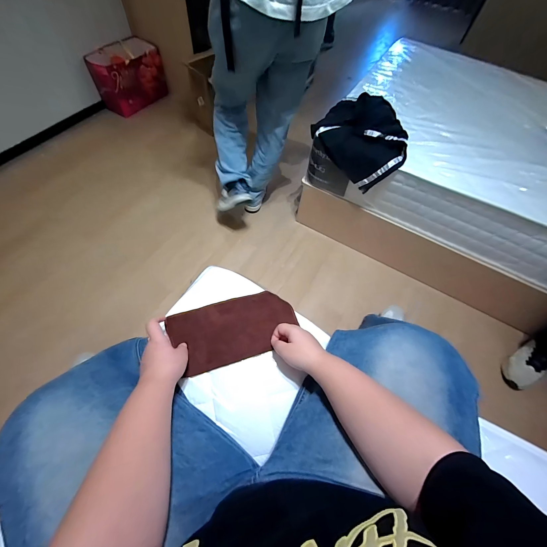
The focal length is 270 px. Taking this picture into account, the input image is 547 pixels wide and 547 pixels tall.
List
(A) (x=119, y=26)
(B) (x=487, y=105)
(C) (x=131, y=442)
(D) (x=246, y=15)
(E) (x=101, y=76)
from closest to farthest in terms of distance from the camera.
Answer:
(C) (x=131, y=442) < (D) (x=246, y=15) < (B) (x=487, y=105) < (E) (x=101, y=76) < (A) (x=119, y=26)

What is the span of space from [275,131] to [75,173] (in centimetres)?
119.0

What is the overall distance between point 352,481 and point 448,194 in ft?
3.082

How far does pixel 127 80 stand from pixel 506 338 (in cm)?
248.9

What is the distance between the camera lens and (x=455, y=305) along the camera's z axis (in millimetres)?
1167

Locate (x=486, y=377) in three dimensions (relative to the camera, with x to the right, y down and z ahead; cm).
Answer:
(88.2, 43.2, 109.9)

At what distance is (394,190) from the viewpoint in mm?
1021

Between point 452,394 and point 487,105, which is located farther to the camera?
point 487,105

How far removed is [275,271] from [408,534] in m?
1.082

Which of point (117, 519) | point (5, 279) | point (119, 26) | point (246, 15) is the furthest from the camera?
point (119, 26)

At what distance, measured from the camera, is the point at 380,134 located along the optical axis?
3.155 ft

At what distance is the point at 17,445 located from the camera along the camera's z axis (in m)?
0.390

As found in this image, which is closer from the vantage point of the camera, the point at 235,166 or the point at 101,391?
the point at 101,391

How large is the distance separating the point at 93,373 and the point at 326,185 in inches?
41.61

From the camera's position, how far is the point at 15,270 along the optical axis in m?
1.123

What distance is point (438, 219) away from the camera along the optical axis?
1.011m

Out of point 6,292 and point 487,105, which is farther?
point 487,105

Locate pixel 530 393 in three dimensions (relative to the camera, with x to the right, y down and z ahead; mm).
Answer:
(1009, 472, 1042)

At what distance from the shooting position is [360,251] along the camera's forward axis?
1.286 metres

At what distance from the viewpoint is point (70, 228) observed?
1265 millimetres

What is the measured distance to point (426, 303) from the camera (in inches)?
45.92

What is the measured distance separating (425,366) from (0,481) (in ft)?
2.304

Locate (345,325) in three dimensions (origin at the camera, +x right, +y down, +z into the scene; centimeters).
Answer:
(32.3, 23.3, 119.3)
